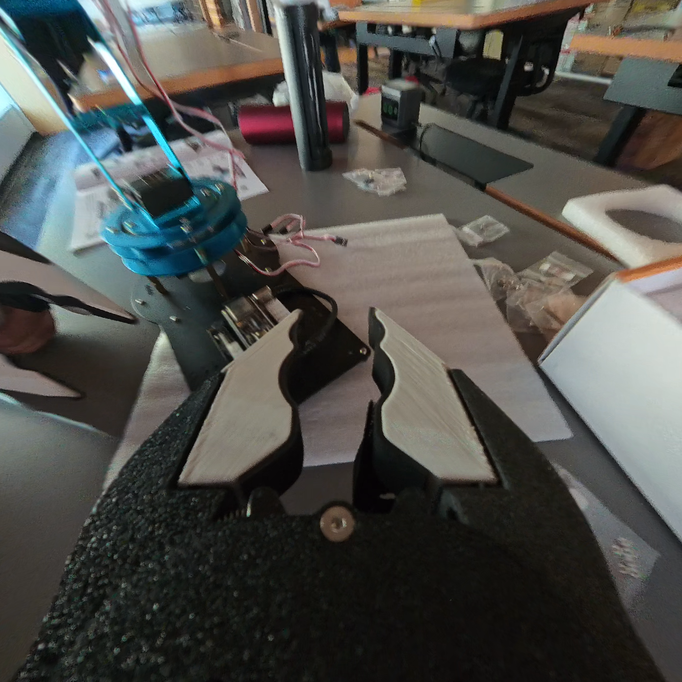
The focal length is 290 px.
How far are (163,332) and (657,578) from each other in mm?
375

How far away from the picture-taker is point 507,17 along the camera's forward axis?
42.98 inches

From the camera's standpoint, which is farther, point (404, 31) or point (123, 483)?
point (404, 31)

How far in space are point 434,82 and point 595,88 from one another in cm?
162.2

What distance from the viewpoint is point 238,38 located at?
1258 mm

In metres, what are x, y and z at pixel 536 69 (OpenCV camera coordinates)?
(1.122, -1.558, 1.639)

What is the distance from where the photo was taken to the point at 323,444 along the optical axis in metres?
0.198

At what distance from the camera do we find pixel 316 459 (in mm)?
193

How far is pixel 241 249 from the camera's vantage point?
0.327m

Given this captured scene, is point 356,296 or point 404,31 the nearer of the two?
point 356,296

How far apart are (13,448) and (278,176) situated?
1.526 ft

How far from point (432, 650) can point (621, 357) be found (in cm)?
19.1

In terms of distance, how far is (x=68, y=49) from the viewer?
0.687ft

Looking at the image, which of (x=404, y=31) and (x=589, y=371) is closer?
(x=589, y=371)

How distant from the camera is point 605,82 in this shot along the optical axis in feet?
9.515

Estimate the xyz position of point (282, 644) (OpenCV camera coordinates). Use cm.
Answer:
(-0.8, 4.1, 3.9)

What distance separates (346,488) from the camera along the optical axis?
0.182m

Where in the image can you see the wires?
[295,239]
